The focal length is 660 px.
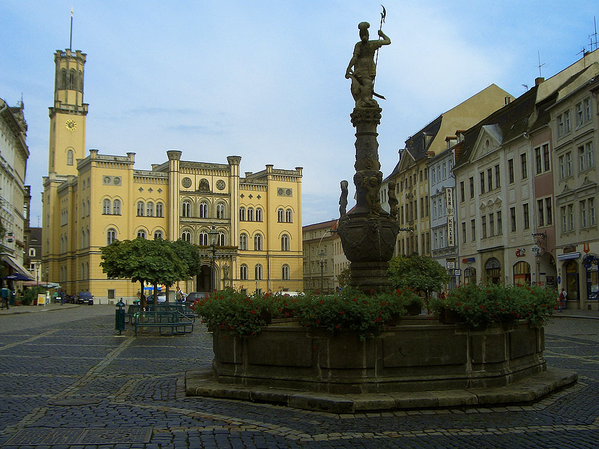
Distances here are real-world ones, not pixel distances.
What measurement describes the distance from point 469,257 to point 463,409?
148 ft

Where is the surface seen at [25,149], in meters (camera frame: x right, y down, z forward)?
(-30.20, -8.22, 72.88)

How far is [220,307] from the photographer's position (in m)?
9.88

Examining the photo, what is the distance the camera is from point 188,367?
539 inches

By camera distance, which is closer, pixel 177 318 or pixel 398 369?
pixel 398 369

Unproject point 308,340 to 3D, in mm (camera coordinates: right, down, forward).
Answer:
(130, 1625, 9227)

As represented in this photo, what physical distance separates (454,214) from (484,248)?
6.43m

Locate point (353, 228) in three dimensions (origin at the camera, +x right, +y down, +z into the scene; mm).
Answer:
(1018, 85, 12555)

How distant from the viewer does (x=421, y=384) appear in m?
9.17

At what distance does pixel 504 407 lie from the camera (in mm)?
8812

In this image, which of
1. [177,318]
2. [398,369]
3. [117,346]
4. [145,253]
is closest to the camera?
[398,369]

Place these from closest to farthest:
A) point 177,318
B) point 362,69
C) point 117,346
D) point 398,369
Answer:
point 398,369, point 362,69, point 117,346, point 177,318

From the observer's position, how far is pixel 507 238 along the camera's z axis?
151ft

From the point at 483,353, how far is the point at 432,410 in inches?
53.2

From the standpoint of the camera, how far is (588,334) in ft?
71.1

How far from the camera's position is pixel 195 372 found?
11.6m

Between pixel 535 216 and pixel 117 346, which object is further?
pixel 535 216

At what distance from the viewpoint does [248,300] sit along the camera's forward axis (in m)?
9.83

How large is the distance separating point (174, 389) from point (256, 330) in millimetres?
2034

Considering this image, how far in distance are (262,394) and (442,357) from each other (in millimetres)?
2587

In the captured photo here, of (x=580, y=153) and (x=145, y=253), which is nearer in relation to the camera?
(x=145, y=253)

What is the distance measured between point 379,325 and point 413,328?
56 centimetres

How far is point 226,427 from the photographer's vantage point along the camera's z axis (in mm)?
7770
